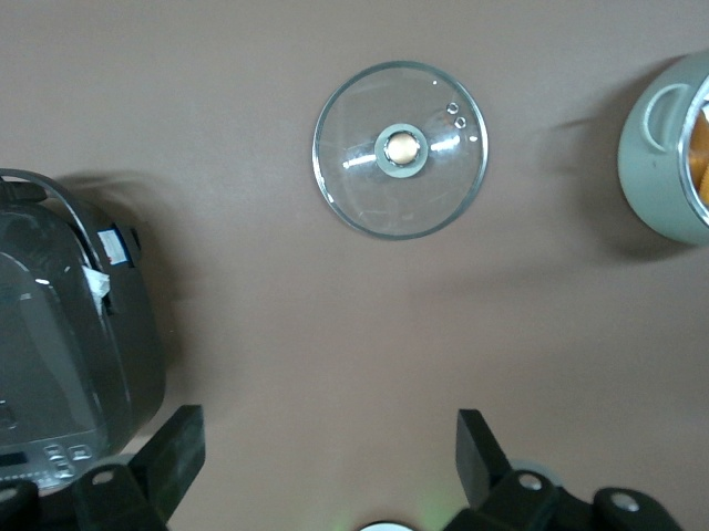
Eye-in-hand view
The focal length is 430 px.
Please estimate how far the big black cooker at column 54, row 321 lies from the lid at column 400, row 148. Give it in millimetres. 448 mm
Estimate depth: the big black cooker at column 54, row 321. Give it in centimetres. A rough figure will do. 47 cm
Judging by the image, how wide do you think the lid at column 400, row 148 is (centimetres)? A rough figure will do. 24 cm
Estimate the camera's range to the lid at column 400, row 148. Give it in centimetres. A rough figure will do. 55 cm
